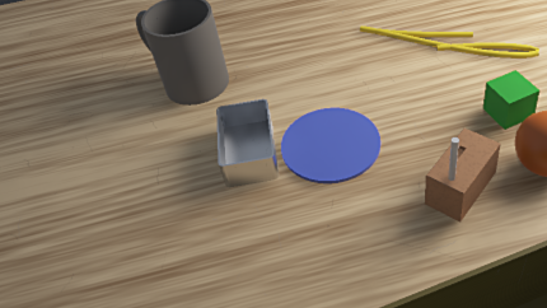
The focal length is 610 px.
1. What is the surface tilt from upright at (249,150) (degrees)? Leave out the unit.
90
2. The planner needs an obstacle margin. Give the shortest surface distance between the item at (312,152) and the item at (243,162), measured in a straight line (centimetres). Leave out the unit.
0.5
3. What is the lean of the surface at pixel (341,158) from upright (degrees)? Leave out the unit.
90
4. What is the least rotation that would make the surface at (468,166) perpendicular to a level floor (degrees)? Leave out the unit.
90
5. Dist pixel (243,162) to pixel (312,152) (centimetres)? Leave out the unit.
7.0
